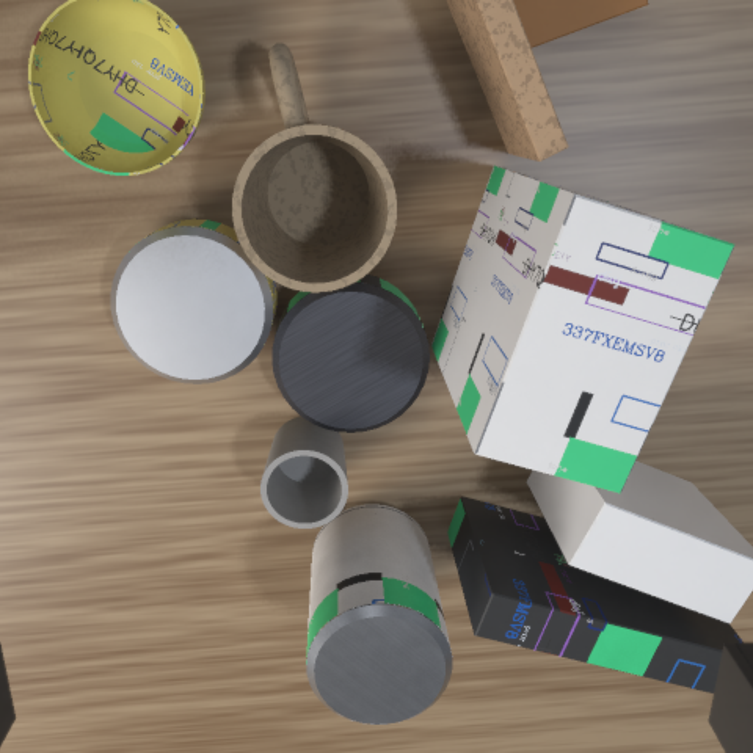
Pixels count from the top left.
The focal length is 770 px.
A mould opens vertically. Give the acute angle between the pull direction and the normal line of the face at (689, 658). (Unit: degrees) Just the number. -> 0
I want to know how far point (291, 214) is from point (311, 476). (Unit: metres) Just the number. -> 0.154
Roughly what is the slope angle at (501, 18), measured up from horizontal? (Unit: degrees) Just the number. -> 0
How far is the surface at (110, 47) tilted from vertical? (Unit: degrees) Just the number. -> 90
